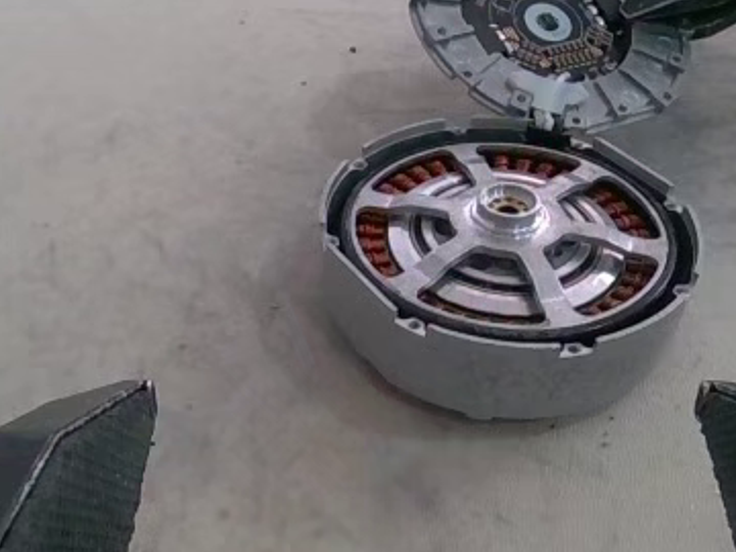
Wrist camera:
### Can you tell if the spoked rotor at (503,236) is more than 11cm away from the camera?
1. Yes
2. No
1

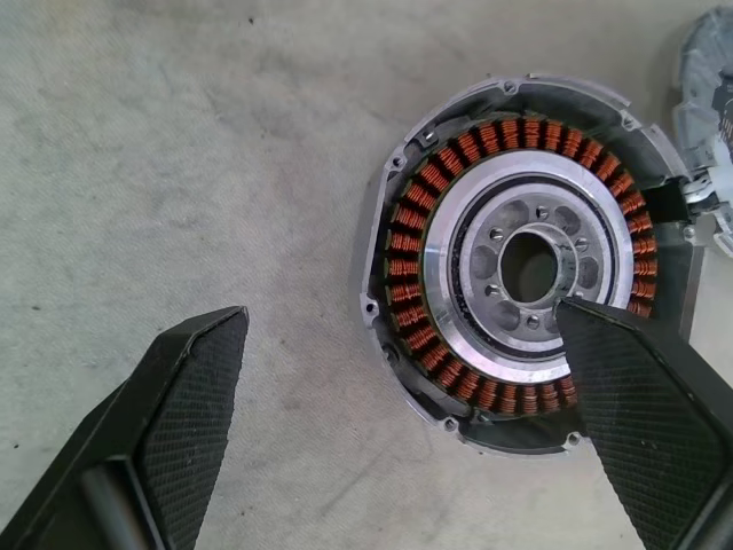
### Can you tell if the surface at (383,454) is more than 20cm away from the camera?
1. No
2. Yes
1

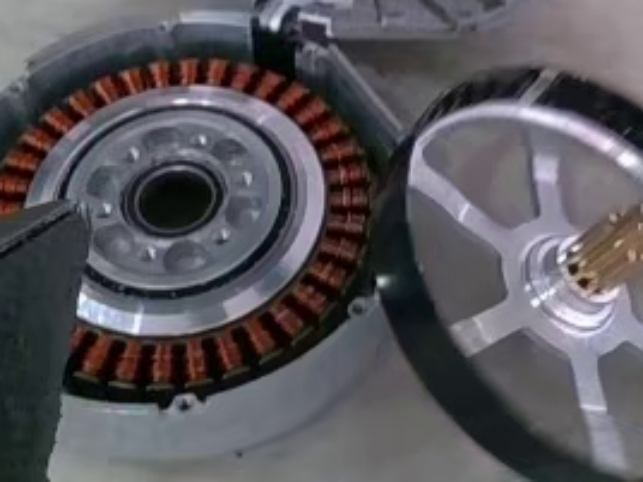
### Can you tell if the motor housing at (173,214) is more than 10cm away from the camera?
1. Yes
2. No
1

